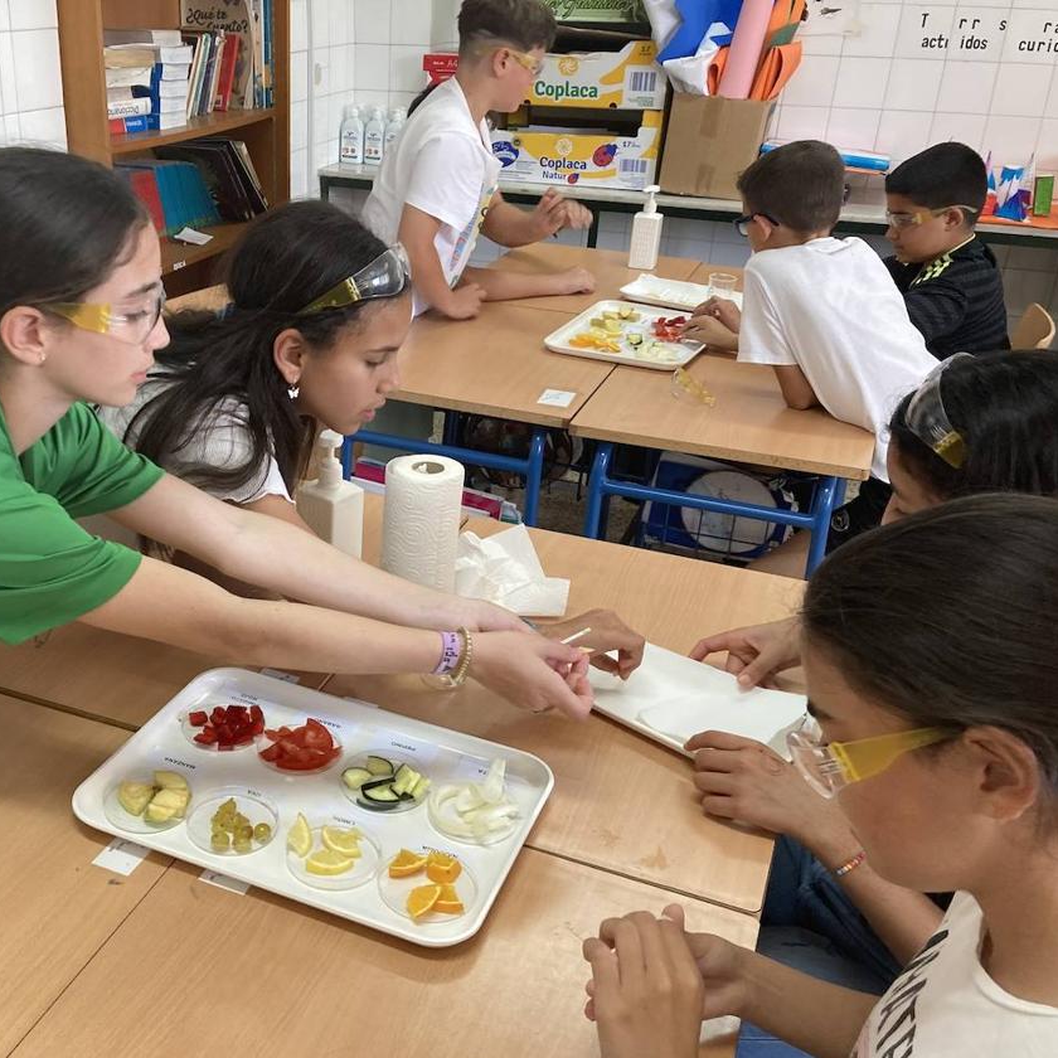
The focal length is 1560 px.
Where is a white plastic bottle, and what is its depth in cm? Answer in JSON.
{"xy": [333, 500], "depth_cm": 213.2}
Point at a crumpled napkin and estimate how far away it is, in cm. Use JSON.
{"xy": [508, 574], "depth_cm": 212.2}
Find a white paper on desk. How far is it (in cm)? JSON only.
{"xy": [695, 703], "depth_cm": 187.8}
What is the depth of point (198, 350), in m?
2.218
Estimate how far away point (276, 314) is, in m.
2.179
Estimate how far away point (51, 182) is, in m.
1.685
